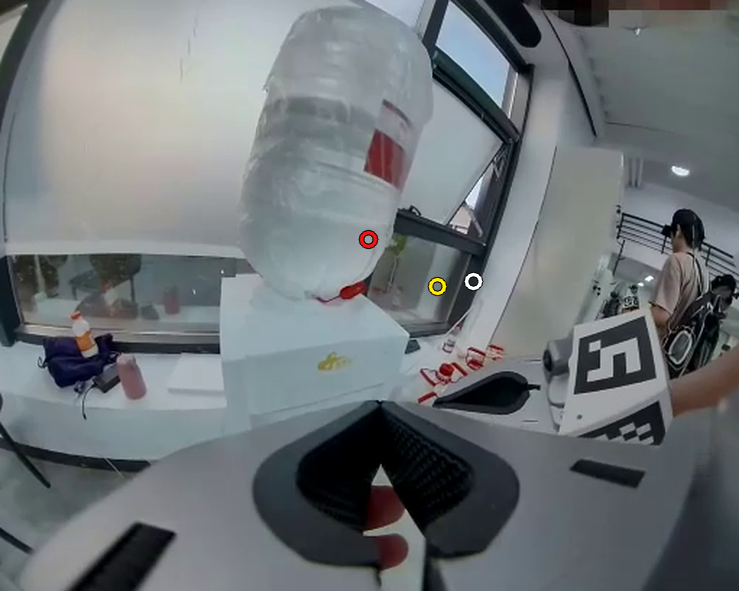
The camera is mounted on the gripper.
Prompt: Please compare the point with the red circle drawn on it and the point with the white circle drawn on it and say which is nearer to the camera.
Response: point with the red circle drawn on it

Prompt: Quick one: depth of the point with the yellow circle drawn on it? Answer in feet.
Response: 5.1

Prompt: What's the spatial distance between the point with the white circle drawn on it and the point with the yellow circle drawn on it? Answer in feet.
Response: 0.9

